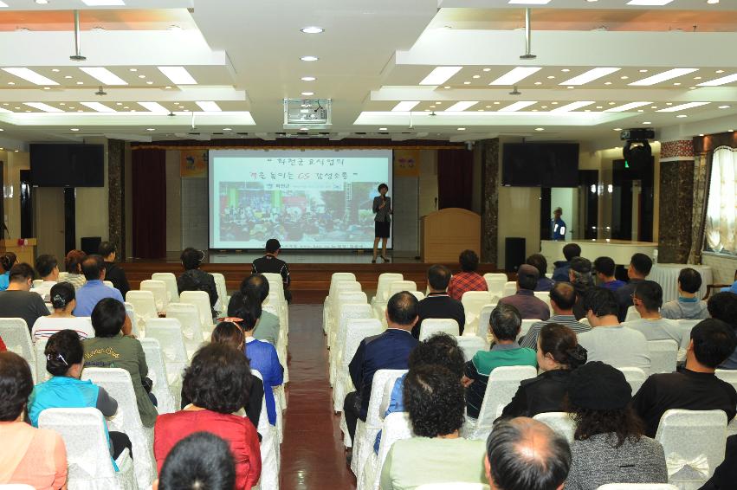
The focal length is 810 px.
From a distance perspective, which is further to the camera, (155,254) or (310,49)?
(155,254)

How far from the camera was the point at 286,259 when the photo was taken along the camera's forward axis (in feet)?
59.3

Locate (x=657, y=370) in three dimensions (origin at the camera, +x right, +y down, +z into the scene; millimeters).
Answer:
(1955, 852, 5477)

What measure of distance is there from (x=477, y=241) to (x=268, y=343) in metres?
13.8

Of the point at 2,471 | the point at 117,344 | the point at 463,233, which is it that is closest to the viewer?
the point at 2,471

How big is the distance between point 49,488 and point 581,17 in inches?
267

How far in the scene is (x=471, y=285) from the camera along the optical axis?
8578 mm

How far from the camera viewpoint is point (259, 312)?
519cm

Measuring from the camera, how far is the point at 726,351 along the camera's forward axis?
404 centimetres

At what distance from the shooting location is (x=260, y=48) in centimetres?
759

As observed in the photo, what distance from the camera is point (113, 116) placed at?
47.5 ft

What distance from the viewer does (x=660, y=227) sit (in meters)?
15.2

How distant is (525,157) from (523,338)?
40.6 ft

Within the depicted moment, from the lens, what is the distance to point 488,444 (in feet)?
6.95

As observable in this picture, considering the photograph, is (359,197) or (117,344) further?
(359,197)

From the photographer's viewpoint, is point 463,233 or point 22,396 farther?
point 463,233

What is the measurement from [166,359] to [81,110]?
7.49 metres

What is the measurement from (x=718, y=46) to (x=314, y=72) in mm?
4131

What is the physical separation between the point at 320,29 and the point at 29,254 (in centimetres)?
1226

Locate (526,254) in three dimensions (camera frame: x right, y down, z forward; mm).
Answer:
(3576, 205, 18281)

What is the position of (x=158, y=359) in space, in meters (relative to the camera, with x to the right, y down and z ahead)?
(-1.36, 0.75, 5.27)

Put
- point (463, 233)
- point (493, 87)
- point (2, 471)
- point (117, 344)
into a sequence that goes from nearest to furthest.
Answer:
1. point (2, 471)
2. point (117, 344)
3. point (493, 87)
4. point (463, 233)

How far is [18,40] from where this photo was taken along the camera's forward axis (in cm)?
775
